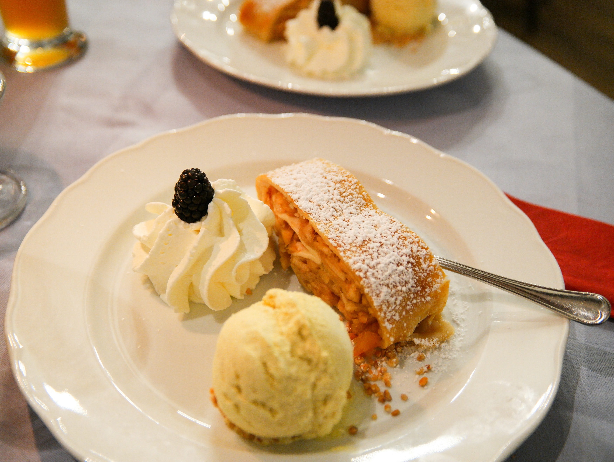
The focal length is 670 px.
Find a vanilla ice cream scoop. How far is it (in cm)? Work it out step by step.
Pixel: (283, 367)
Edge pixels: (266, 442), (296, 292)
Apparent span = √((296 - 266)² + (442 - 292)²) = 153 px
Actual span ≈ 5.3 cm
Distance from the camera = focal length · actual span / apparent span = 670 · 5.3 / 153 = 23.2 cm
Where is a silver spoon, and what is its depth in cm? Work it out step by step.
Pixel: (542, 295)
Edge pixels: (435, 256), (608, 314)
Apparent span = √((608 - 435)² + (314 - 256)²) = 182 px
Actual span ≈ 7.3 cm
Distance from the camera = focal length · actual span / apparent span = 670 · 7.3 / 182 = 26.9 cm
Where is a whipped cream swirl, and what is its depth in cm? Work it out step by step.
Pixel: (207, 249)
Edge pixels: (137, 271), (272, 227)
Apparent span = √((272 - 137)² + (271 - 227)²) = 142 px
Actual span ≈ 6.0 cm
Distance from the camera = focal length · actual span / apparent span = 670 · 6.0 / 142 = 28.3 cm
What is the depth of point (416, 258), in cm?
27.1
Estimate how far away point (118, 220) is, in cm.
30.2
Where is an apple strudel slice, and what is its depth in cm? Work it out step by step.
Pixel: (355, 256)
Edge pixels: (276, 170), (438, 342)
Apparent span = √((438 - 276)² + (342 - 170)²) = 236 px
Actual span ≈ 9.8 cm
Distance from the camera = focal length · actual span / apparent span = 670 · 9.8 / 236 = 27.8 cm
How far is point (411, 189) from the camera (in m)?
0.326
